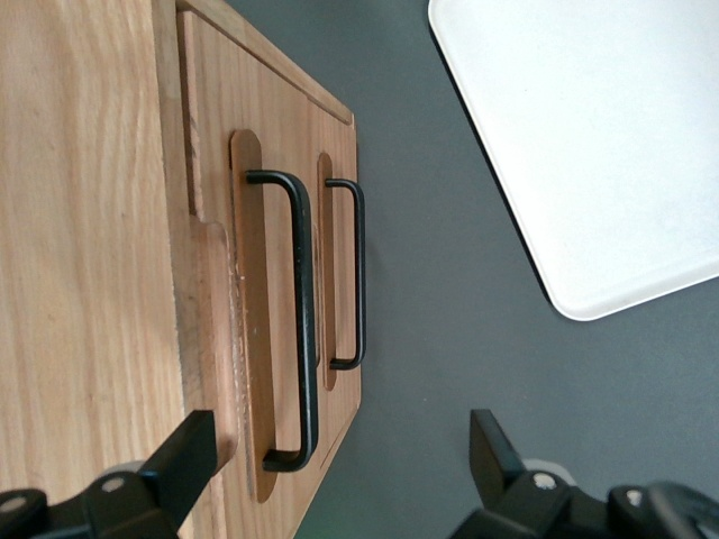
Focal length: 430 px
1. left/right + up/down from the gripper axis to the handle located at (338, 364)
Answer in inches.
0.6 in left, 2.4 in down
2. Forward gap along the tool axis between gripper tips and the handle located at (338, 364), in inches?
roughly 9.0 in
